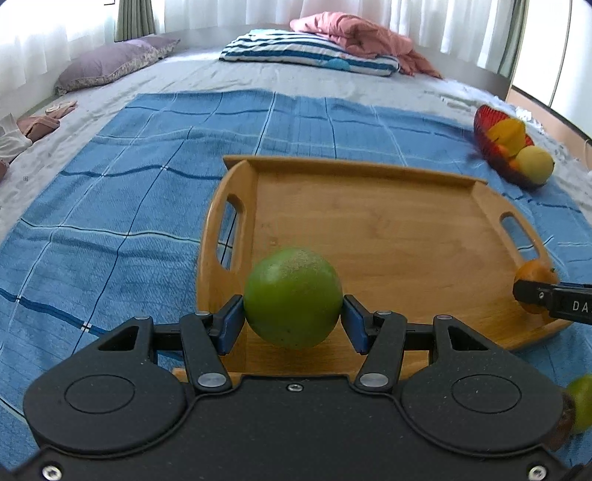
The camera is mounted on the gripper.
(1) Under 500 millimetres from the camera, the spot at pixel x=123, y=271? True or false?
Solution: True.
(2) Under 420 millimetres from the camera, the spot at pixel x=324, y=242? True or false?
Solution: True.
(3) Under 190 millimetres from the camera, the spot at pixel x=177, y=190? True or false?
Solution: False.
